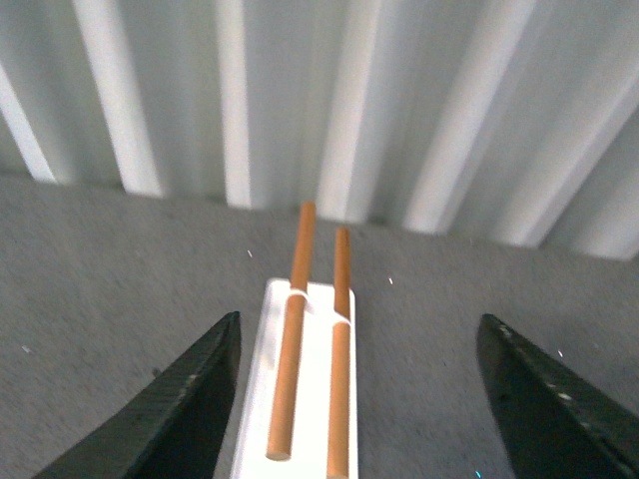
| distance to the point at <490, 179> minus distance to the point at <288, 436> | 0.34 meters. |
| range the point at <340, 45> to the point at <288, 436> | 0.41 meters. |
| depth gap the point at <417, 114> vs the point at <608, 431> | 0.45 meters. |
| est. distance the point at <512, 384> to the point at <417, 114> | 0.48 meters. |
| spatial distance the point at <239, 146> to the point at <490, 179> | 0.36 meters. |
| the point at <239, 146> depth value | 0.53 meters. |
